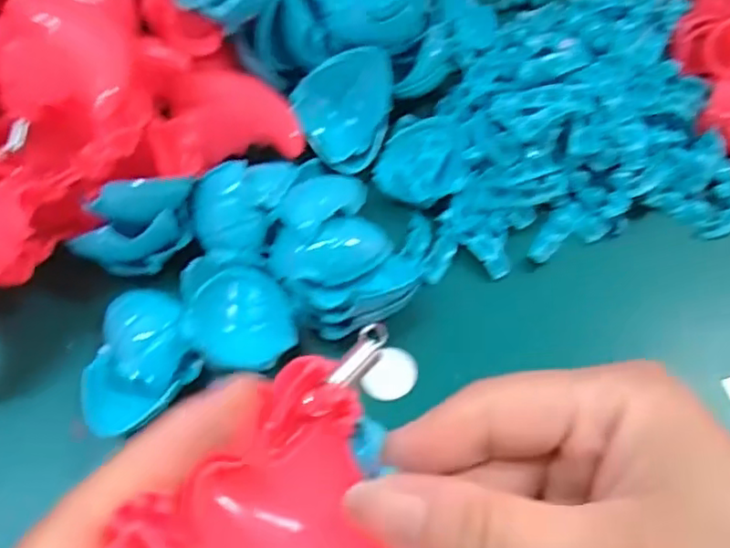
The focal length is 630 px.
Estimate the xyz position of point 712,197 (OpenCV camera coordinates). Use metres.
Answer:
(0.151, -0.033, 0.276)

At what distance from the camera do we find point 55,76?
221mm

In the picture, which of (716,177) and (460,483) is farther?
(716,177)

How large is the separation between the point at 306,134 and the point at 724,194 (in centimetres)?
18.3

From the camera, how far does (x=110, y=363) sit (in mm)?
237

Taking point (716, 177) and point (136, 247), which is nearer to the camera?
point (136, 247)

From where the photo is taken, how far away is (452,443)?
15.5 cm

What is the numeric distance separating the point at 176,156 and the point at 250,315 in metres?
0.070

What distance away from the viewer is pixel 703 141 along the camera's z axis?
0.280 m

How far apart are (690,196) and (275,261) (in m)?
0.182

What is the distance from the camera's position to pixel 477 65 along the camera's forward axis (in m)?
0.295

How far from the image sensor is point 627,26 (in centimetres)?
29.0

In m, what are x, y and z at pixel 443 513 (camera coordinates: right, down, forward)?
(0.017, 0.052, 0.138)

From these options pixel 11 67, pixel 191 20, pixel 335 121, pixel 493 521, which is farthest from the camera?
pixel 335 121

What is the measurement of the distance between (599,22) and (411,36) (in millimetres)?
87

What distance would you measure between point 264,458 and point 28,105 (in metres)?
0.160

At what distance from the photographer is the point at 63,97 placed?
223mm

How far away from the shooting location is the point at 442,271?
26.4cm

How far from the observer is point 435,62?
0.966ft

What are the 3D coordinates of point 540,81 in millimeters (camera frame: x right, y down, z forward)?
(76, -83, 273)

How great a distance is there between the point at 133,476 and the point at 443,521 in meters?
0.067

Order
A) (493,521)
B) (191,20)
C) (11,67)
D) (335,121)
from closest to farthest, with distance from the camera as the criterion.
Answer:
(493,521) → (11,67) → (191,20) → (335,121)

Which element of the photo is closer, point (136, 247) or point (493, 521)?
point (493, 521)
